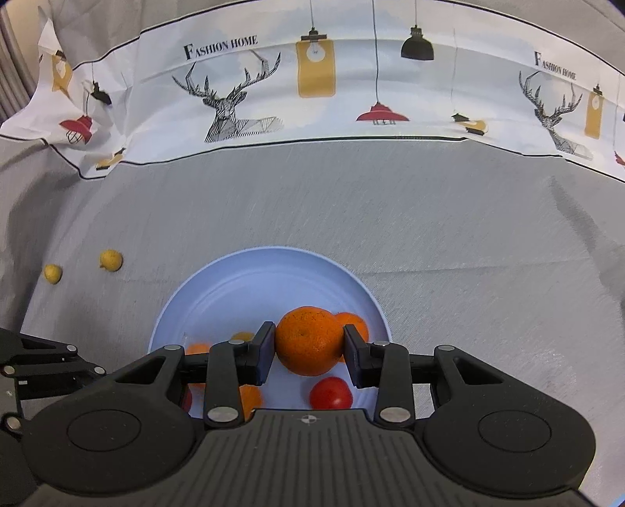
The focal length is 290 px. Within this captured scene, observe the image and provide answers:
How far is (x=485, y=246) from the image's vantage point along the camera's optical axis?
0.887ft

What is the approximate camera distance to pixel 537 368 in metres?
0.195

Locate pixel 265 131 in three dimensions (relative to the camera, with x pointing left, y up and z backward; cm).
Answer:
(6.9, 19.7, -40.5)

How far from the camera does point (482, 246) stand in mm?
271

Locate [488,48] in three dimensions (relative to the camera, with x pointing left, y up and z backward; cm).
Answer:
(-30.2, 36.6, -32.6)

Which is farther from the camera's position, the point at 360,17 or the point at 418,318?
the point at 360,17

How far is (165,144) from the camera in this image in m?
0.413

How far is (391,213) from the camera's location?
0.304 meters

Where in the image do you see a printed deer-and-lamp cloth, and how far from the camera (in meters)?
[313,90], 0.421 meters

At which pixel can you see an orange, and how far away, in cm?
(309, 339), 12.9 cm

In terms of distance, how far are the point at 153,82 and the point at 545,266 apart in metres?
0.658

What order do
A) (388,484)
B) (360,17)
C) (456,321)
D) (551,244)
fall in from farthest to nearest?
(360,17)
(551,244)
(456,321)
(388,484)

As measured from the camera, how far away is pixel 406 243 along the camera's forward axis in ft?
0.924

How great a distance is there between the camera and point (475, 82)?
1.240ft

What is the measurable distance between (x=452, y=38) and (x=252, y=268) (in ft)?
1.565

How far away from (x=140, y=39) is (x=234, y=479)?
594mm

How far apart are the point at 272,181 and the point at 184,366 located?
0.955ft

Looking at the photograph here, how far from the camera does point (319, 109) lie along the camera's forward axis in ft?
1.375

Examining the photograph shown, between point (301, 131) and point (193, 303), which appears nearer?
point (193, 303)
